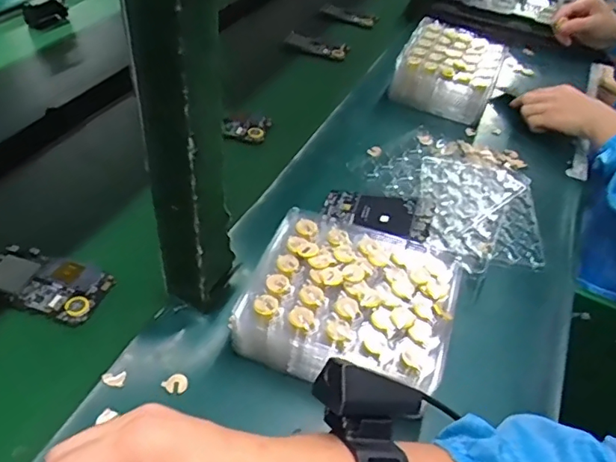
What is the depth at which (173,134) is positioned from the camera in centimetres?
35.9

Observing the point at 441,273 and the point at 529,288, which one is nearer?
the point at 441,273

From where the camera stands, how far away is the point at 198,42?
12.97 inches

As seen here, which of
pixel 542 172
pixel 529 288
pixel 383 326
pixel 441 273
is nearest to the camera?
pixel 383 326

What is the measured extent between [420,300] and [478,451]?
0.14m

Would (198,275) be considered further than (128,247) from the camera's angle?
No

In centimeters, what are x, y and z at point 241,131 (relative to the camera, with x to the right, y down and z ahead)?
(-9.4, -14.0, 74.0)

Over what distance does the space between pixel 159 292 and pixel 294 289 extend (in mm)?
134

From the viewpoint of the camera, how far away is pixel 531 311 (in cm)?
53.7

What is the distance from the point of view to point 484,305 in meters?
0.54

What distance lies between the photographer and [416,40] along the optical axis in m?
0.82

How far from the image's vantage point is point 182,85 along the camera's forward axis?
12.98 inches

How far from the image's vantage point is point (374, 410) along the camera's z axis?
326mm

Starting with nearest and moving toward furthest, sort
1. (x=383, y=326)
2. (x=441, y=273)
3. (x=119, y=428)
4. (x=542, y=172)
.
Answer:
(x=119, y=428)
(x=383, y=326)
(x=441, y=273)
(x=542, y=172)

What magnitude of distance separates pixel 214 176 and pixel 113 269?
20.9 cm

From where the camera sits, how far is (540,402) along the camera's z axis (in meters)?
0.47

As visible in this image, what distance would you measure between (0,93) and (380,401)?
32.81 inches

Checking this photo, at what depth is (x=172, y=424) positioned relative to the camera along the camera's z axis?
28.7 cm

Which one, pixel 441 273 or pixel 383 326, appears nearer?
pixel 383 326

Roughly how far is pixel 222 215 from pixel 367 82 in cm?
43.1

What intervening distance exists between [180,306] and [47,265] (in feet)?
0.52

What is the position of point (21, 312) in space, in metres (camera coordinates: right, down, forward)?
(-0.268, 0.076, 0.494)

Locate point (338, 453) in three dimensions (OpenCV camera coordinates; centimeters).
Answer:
(1.8, 13.1, 31.1)
